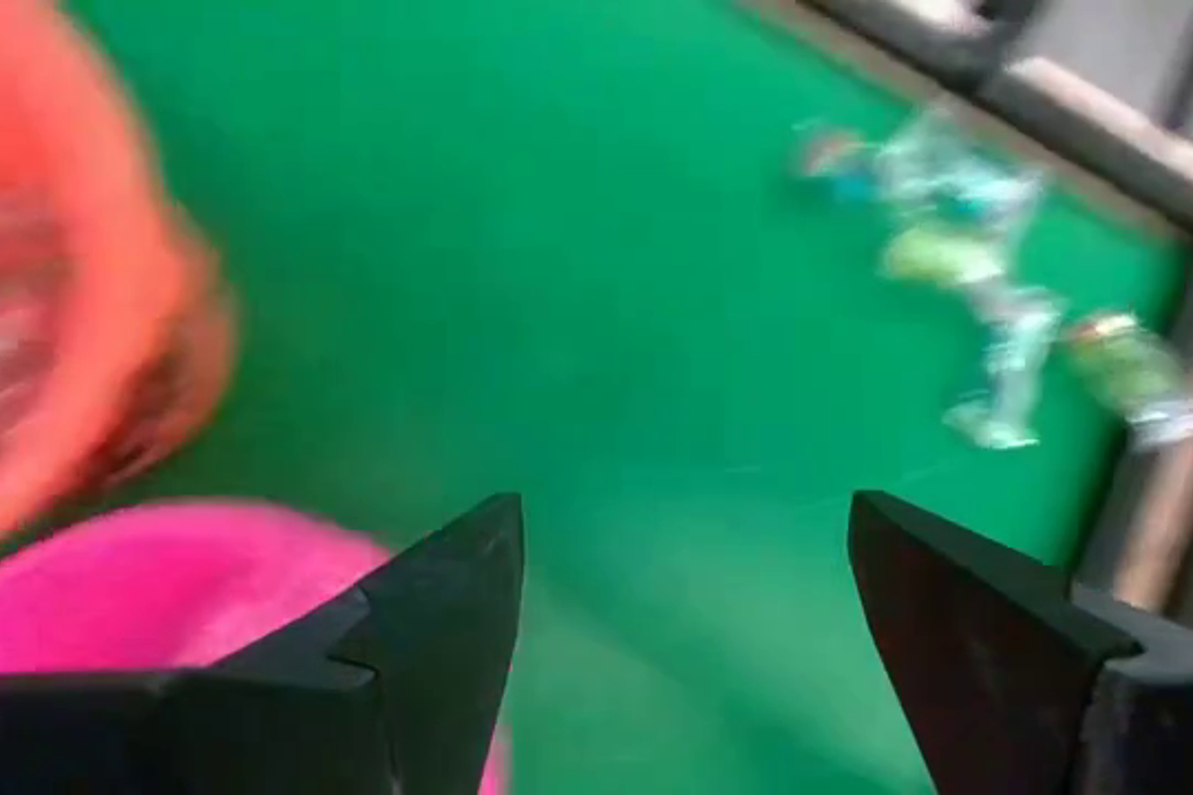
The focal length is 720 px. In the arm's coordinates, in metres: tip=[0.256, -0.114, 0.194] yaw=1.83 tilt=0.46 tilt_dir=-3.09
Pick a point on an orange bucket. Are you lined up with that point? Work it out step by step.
Orange bucket: pixel (16, 96)
Spot straight below the gripper: (605, 486)
Gap right in the picture: about -0.150 m
Gap up in the picture: about 0.095 m
Picture right, in the arm's axes = (cos(yaw), sin(yaw)) = (cos(1.83), sin(1.83)) = (-0.256, 0.967)
Picture up, in the arm's axes = (-sin(yaw), cos(yaw)) = (-0.967, -0.256)
Move = gap right * picture right + gap up * picture up = -0.150 * (-0.256, 0.967) + 0.095 * (-0.967, -0.256) = (-0.053, -0.169) m
Target = tip + move = (0.256, -0.114) + (-0.053, -0.169) = (0.203, -0.283) m
Length of the move = sqrt((-0.053)^2 + (-0.169)^2) = 0.177 m
Lined up (within 0.02 m)? 0.177 >= 0.02, so no
